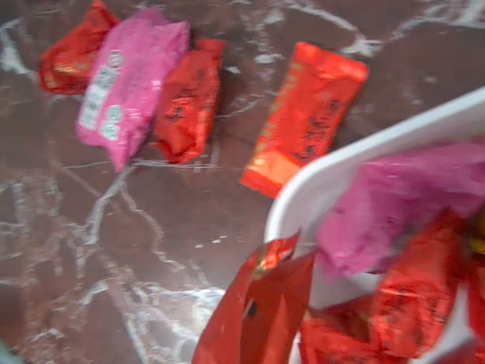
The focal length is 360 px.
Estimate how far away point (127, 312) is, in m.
0.31
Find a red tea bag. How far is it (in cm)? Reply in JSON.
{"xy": [325, 79], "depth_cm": 26.2}
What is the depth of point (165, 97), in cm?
28.0
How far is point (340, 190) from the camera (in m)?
0.21
